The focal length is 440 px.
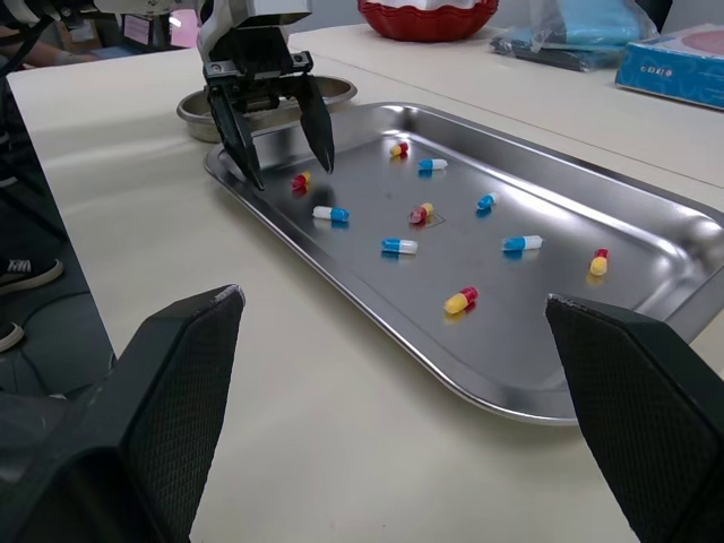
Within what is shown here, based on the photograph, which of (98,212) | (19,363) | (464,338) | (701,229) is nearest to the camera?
(464,338)

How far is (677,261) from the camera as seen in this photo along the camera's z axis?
25.6cm

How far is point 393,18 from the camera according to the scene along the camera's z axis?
28.50 inches

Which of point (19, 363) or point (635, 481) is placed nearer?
point (635, 481)

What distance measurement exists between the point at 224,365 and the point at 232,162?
265 millimetres

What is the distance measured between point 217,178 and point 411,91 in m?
0.315

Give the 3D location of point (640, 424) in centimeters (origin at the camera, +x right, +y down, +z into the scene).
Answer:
(4.4, 2.4, 6.9)

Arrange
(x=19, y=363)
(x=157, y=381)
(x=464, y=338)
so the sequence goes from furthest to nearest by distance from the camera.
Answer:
(x=19, y=363) → (x=464, y=338) → (x=157, y=381)

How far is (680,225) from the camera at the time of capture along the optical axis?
0.849 feet

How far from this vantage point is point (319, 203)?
0.315 metres

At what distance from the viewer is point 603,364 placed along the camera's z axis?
0.079 meters

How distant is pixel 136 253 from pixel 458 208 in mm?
212

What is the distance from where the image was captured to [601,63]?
59.9 cm

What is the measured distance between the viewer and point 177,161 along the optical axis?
0.371 meters

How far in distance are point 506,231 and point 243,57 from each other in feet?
0.694

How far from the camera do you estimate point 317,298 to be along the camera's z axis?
0.236m

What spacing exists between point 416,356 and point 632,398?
10.4cm

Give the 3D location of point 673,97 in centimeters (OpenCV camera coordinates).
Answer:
(35.4, -20.0, 49.6)

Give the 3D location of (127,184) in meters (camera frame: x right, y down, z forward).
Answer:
(-0.183, -0.069, 0.340)

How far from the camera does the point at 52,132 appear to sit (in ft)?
1.417

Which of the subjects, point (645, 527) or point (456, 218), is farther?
point (456, 218)

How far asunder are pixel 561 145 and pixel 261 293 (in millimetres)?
307

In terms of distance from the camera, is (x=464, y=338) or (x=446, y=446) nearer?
(x=446, y=446)
